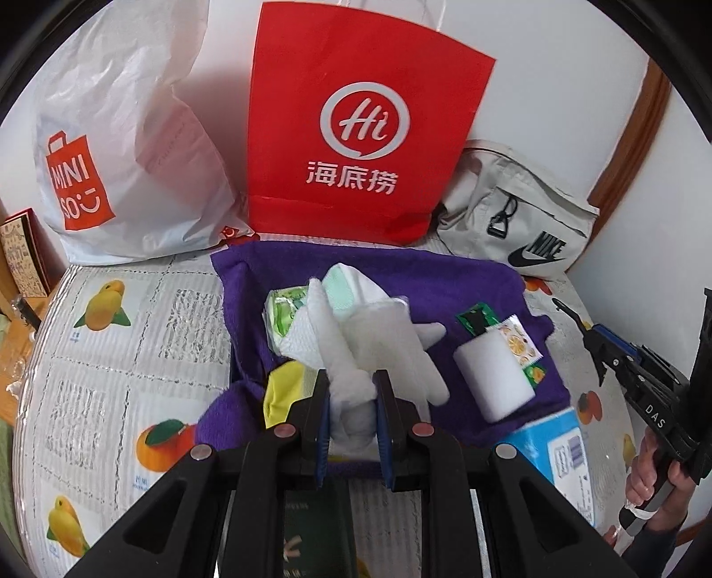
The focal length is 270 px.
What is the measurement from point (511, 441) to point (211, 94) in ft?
1.645

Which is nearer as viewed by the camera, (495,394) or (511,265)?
(495,394)

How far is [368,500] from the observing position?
17.3cm

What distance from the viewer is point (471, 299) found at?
1.053 feet

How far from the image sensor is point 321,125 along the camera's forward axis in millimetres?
217

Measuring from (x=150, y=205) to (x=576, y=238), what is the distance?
0.607 meters

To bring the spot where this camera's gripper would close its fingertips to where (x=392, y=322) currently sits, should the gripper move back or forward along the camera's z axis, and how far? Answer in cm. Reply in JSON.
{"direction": "forward", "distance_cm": 2.9}

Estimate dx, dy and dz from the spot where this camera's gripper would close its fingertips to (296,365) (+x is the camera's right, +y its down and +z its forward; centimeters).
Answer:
(-4.0, 0.7, 6.4)

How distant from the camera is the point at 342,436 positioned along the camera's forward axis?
3.94 inches

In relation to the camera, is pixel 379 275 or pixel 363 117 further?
pixel 379 275

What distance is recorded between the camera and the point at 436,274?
31.4 centimetres

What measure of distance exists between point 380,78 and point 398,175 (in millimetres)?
112

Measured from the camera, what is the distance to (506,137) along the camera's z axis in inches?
13.44

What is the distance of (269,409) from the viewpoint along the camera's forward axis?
0.168 metres

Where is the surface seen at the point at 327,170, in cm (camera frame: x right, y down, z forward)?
(-2.5, -14.4, 25.9)

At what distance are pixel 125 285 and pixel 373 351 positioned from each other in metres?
0.276

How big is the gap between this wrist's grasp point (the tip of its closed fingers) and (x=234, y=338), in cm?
10.7

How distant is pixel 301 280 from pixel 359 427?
19.6 cm

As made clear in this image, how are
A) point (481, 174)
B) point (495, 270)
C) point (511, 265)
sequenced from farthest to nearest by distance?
point (511, 265) → point (495, 270) → point (481, 174)

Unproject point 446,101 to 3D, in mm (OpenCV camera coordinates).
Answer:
(93, -204, 198)

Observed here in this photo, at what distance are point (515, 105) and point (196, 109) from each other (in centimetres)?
47.5

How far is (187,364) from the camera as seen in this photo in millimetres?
202

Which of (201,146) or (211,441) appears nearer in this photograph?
(211,441)

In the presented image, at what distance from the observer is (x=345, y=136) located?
0.228 metres

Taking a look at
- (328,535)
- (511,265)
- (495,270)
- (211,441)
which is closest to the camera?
(328,535)

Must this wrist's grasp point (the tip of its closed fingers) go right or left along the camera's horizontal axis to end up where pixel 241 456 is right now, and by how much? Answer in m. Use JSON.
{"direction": "left", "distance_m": 0.033}

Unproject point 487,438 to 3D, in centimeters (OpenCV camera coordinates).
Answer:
(11.1, 10.5, 18.4)
